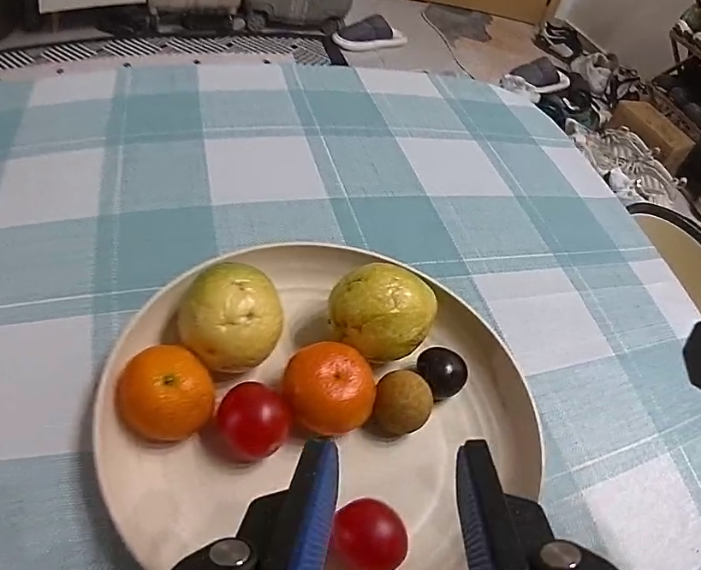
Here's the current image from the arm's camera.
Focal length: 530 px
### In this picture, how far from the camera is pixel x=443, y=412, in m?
0.25 m

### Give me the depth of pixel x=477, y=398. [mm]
257 mm

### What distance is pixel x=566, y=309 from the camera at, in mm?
324 mm

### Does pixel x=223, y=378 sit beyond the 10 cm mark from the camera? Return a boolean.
true

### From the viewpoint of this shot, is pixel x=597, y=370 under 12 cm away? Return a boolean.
false

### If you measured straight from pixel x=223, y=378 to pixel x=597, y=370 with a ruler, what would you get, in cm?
22 cm

